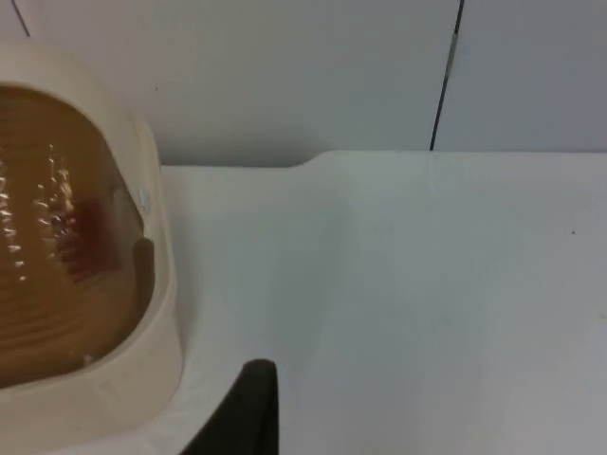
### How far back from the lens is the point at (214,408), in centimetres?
Estimated at 46.8 centimetres.

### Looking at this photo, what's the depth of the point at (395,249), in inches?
Roughly 22.0 inches.

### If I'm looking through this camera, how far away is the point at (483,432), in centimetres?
It's 44.9 centimetres away.

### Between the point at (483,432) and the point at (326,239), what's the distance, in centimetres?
Just about 22.5 centimetres.

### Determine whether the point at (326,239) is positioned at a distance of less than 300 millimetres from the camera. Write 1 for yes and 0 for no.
0

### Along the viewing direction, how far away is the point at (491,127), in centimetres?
61.4 centimetres from the camera.

